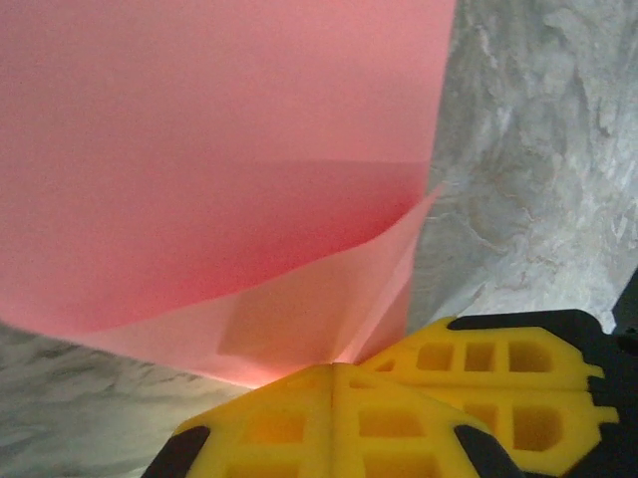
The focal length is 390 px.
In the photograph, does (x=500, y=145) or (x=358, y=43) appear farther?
(x=500, y=145)

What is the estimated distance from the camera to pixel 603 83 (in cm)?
17.5

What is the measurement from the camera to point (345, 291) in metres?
0.099

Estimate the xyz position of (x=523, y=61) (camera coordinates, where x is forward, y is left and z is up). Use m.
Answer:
(0.122, -0.063, 0.056)

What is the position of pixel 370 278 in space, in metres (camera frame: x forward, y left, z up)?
(0.105, -0.012, -0.010)

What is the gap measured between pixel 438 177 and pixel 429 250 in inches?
0.95

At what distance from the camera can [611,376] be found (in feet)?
0.289

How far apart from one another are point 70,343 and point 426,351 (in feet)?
0.293

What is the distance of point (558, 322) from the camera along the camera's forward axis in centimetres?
10.4

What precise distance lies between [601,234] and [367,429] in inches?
11.03

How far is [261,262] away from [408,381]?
0.054 meters

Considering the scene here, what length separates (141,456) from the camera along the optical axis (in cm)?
7.9

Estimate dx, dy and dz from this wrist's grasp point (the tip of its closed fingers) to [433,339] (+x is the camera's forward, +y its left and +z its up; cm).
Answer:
(2.1, -3.1, 0.6)

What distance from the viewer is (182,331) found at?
7.4 cm

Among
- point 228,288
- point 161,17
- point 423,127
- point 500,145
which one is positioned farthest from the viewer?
point 500,145

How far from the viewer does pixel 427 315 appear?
0.459ft

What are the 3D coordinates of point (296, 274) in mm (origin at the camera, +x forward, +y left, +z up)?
(87, 6, -8)

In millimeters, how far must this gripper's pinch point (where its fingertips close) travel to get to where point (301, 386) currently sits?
17

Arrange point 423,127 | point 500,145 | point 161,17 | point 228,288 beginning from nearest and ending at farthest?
point 161,17 → point 228,288 → point 423,127 → point 500,145

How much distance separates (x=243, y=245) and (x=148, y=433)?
43 millimetres

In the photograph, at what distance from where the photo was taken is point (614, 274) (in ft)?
1.200

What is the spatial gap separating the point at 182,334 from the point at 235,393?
0.025 meters

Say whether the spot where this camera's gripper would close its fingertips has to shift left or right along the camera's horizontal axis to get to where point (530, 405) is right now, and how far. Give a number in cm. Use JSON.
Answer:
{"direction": "right", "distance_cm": 4.5}

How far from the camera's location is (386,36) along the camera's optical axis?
3.24 inches

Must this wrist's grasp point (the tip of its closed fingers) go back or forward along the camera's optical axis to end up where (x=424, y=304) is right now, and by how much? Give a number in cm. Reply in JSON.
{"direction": "forward", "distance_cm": 4.2}

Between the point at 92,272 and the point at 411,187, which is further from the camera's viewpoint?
the point at 411,187

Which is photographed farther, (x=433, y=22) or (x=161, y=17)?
(x=433, y=22)
